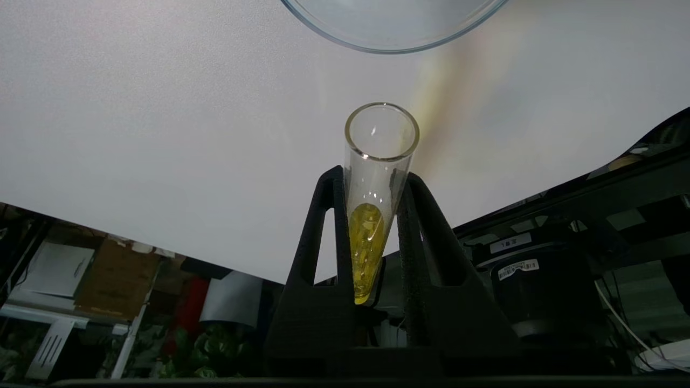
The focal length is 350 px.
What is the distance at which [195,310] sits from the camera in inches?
86.51

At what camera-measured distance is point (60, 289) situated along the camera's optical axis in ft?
6.730

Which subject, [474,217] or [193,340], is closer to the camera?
[474,217]

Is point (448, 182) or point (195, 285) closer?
point (448, 182)

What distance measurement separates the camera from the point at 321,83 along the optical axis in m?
0.195

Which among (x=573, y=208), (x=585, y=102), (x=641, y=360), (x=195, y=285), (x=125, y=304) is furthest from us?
(x=195, y=285)

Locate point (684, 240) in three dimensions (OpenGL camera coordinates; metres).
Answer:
(0.295, -0.042, -0.298)

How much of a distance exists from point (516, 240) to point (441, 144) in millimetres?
148

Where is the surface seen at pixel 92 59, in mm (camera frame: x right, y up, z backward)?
(-139, 74, -193)

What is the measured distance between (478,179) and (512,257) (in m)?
0.108

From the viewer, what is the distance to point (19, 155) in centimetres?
27.7

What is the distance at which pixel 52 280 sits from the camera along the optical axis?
2.045 meters

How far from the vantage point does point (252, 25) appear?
169mm

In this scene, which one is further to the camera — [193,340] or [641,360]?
[193,340]

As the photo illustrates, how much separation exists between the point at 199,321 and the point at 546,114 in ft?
7.649

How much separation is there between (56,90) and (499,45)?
0.259 meters

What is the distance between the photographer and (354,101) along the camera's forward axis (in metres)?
0.204

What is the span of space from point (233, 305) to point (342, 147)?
2189 millimetres

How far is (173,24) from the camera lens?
17.2cm

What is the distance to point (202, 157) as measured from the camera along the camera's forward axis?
0.259 m

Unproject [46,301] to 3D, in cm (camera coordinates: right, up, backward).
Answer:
(-172.1, -64.3, -200.9)

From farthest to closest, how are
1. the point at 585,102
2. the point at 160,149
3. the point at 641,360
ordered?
the point at 641,360
the point at 160,149
the point at 585,102

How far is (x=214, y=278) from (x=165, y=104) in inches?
90.88
